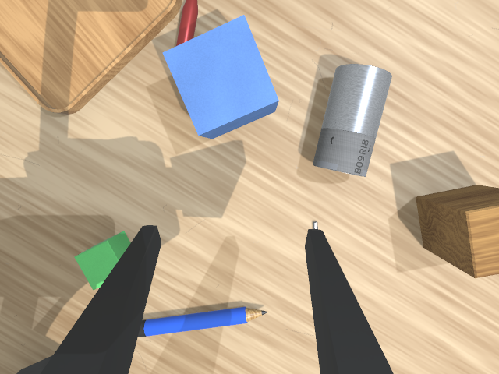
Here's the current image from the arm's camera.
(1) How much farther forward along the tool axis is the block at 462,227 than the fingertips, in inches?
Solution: Looks like 1.0 inches.
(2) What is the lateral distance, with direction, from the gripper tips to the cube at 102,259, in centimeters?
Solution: For the cube at 102,259: 8.8 centimeters left.
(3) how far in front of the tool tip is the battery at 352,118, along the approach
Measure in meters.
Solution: Close to 0.073 meters.
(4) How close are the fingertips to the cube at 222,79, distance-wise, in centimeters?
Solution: Around 8.3 centimeters to the cube at 222,79.
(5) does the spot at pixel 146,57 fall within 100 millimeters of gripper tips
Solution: no
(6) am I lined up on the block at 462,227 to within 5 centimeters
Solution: no
